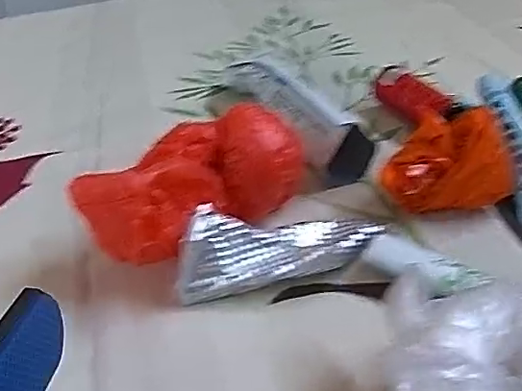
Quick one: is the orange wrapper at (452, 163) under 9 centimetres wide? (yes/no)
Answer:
Yes
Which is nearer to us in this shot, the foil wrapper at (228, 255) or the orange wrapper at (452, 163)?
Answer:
The foil wrapper
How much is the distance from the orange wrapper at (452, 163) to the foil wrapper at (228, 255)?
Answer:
9.8 centimetres
